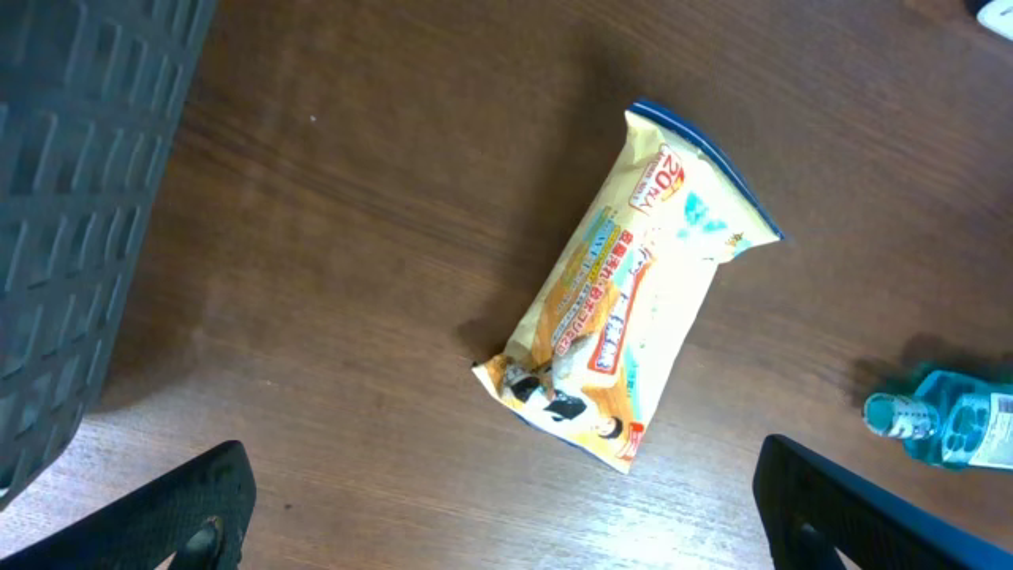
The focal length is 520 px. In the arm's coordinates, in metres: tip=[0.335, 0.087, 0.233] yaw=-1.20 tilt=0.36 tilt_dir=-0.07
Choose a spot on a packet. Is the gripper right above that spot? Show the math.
Packet: at (676, 216)
Spot straight below the gripper: (448, 287)
Error right in the image ≈ 0.135 m
Error up in the image ≈ 0.047 m
Image right, in the arm's axes = (cos(yaw), sin(yaw)) = (cos(-1.20), sin(-1.20)) = (0.362, -0.932)
Image up, in the arm's axes = (-sin(yaw), cos(yaw)) = (0.932, 0.362)
Move = error right × image right + error up × image up = 0.135 × (0.362, -0.932) + 0.047 × (0.932, 0.362) = (0.093, -0.109) m
New position = tip + move = (0.335, 0.087) + (0.093, -0.109) = (0.428, -0.022) m
Length of the move = √(0.093² + (-0.109)²) = 0.143 m
Lined up (within 0.02 m)? 0.143 ≥ 0.02, so no
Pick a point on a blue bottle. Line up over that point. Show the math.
Blue bottle: at (952, 420)
Spot straight below the gripper: (448, 287)
Error right in the image ≈ 0.359 m
Error up in the image ≈ -0.098 m
Image right, in the arm's axes = (cos(yaw), sin(yaw)) = (cos(-1.20), sin(-1.20)) = (0.362, -0.932)
Image up, in the arm's axes = (-sin(yaw), cos(yaw)) = (0.932, 0.362)
Move = error right × image right + error up × image up = 0.359 × (0.362, -0.932) + (-0.098) × (0.932, 0.362) = (0.039, -0.370) m
New position = tip + move = (0.335, 0.087) + (0.039, -0.370) = (0.374, -0.283) m
Length of the move = √(0.039² + (-0.370)²) = 0.372 m
Already lined up (within 0.02 m)? 0.372 ≥ 0.02, so no
